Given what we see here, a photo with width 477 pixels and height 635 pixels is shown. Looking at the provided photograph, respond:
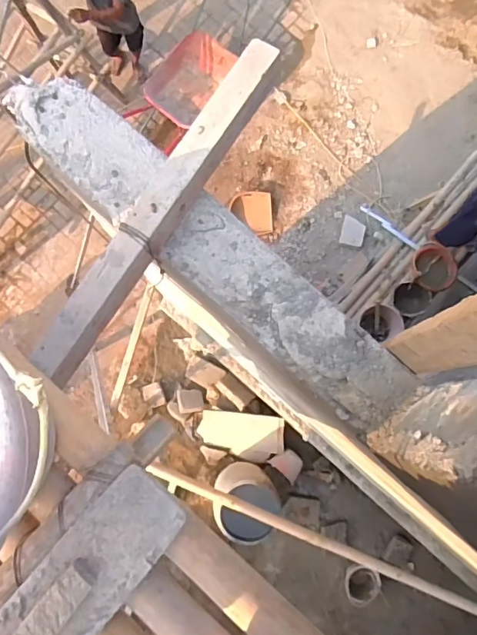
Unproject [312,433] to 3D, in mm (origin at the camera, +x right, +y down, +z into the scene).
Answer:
(425, 667, 2829)

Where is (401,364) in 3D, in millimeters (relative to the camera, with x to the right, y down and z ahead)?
(233, 66, 705)

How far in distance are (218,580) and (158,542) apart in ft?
0.27

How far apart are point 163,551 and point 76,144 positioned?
57.9cm

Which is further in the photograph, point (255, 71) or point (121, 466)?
point (255, 71)

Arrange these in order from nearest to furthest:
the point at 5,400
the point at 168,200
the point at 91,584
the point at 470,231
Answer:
1. the point at 5,400
2. the point at 91,584
3. the point at 168,200
4. the point at 470,231

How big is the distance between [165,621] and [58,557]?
0.14 metres

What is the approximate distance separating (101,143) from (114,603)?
2.027 feet

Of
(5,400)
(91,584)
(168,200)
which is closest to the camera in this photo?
(5,400)

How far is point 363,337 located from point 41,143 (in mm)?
561

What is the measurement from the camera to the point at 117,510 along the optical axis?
21.75 inches

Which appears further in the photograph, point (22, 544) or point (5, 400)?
point (22, 544)

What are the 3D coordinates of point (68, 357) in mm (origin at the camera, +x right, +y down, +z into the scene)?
(-230, 55, 667)

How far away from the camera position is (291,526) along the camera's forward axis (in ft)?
8.93

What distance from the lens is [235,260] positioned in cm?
72.7

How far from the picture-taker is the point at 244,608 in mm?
543

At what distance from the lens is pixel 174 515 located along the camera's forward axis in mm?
548

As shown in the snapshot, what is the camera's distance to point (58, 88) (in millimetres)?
761

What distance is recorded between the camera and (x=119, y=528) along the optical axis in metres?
0.55

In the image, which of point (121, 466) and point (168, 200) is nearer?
point (121, 466)

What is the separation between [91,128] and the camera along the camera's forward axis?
0.75 metres

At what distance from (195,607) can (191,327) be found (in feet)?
7.79

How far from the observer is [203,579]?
1.815 ft
